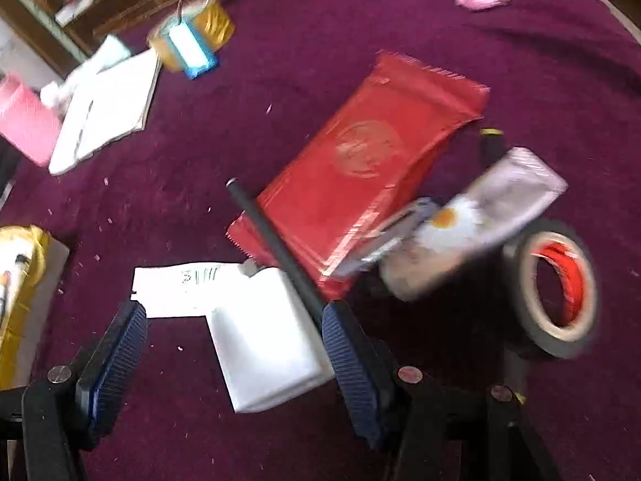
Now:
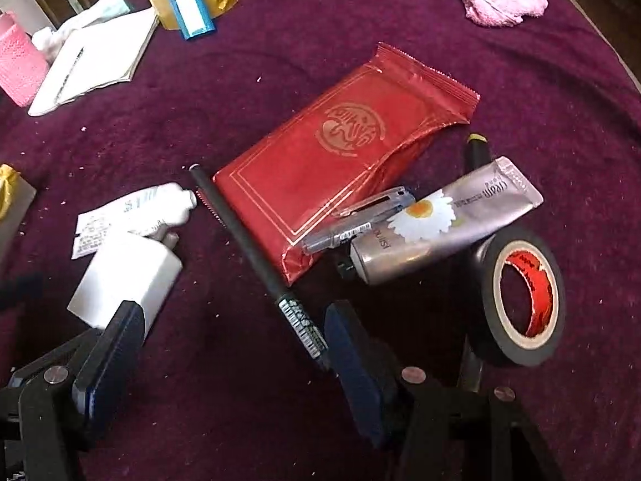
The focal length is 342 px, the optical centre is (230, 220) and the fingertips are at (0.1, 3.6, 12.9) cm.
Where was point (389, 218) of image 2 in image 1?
[416, 232]
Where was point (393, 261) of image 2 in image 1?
[425, 275]
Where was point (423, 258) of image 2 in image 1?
[454, 267]
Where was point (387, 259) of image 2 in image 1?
[420, 274]
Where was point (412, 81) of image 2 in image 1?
[418, 86]
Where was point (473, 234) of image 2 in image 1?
[500, 235]
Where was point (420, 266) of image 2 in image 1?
[451, 275]
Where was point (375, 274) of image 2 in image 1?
[409, 291]
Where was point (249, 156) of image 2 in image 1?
[272, 191]
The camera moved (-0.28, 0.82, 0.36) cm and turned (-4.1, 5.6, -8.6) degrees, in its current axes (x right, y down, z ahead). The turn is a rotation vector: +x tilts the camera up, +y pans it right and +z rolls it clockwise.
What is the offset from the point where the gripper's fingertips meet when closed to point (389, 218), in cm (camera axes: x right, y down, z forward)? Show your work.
Match in image 1: (416, 232)
Lens distortion: too large to triangulate
Depth ≈ 14.6 cm
Right of the camera ≈ 7.4 cm
Down from the camera ≈ -0.1 cm
Offset = (right, down, depth) − fingertips = (7.4, -0.1, 14.6) − (0.1, 3.6, 12.9) = (7.3, -3.7, 1.7) cm
Is that point where the fingertips would close? no
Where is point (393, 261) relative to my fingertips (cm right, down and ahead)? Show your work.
Match in image 1: (425, 275)
Lens distortion: too large to triangulate
Depth ≈ 13.7 cm
Right of the camera ≈ 7.1 cm
Down from the camera ≈ 1.8 cm
Offset = (right, down, depth) − fingertips = (7.1, 1.8, 13.7) − (0.1, 3.6, 12.9) = (7.0, -1.8, 0.8) cm
Is that point where the fingertips would close? no
